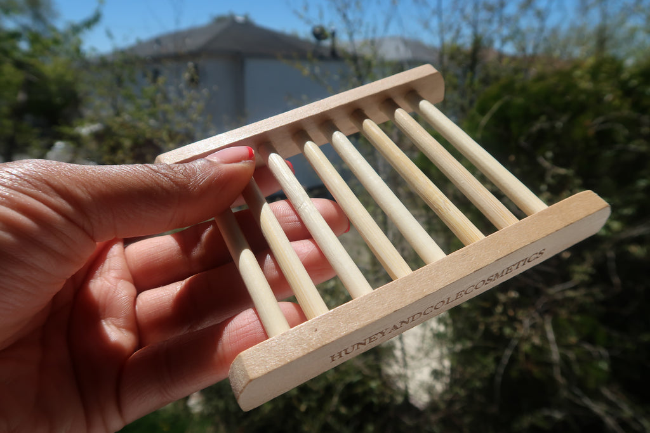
**What length does the beveled wood edge at (411, 300) have, in cm? No need to be exact. Format: JSON**
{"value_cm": 11}

**Estimate the distance between the camera and the beveled wood edge at (411, 300). I need it in cm. No need to be exact. Format: JSON**
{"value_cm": 11}

